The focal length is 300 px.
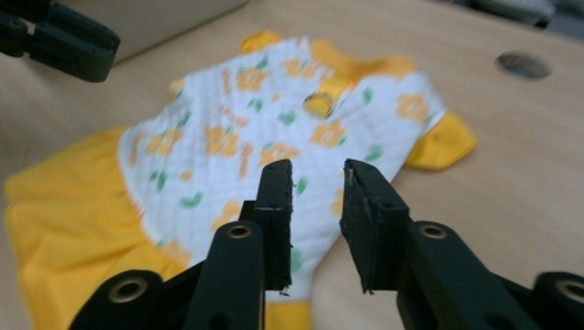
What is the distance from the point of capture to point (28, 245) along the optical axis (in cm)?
18.2

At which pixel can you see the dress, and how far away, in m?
[227, 138], 0.231 m

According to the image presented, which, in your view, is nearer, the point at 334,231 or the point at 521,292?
the point at 521,292

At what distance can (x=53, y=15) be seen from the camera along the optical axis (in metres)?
0.187

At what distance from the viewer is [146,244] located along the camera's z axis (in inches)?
7.25

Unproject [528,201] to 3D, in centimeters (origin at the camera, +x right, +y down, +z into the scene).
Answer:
(16.2, 2.5, 20.4)

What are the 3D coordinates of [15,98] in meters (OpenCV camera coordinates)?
(-0.269, -0.065, 0.291)

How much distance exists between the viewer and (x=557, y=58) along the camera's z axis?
1.014ft

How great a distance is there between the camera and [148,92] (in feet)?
0.958

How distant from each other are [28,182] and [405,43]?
1.219ft

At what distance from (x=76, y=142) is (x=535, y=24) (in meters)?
1.867

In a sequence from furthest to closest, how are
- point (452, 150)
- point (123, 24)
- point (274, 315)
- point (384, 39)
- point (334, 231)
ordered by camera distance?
point (384, 39) → point (123, 24) → point (452, 150) → point (334, 231) → point (274, 315)

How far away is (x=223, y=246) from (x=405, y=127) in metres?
0.189

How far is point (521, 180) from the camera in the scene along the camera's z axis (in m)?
0.214

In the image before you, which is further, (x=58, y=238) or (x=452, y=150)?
(x=452, y=150)

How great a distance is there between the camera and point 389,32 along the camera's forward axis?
35.2 centimetres

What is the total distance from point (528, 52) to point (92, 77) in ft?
1.340

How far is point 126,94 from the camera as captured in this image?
291 millimetres
